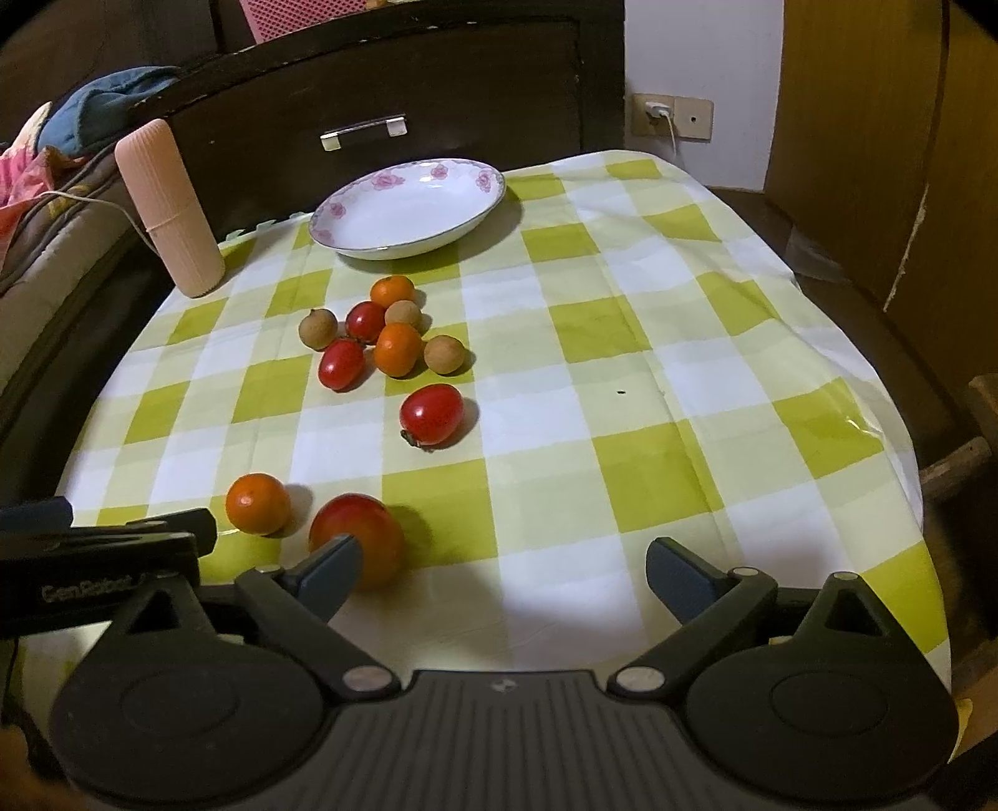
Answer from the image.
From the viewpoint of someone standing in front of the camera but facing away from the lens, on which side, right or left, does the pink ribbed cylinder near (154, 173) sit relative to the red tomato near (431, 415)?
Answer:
left
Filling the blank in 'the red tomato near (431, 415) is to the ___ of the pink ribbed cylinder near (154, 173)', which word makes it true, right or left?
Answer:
right
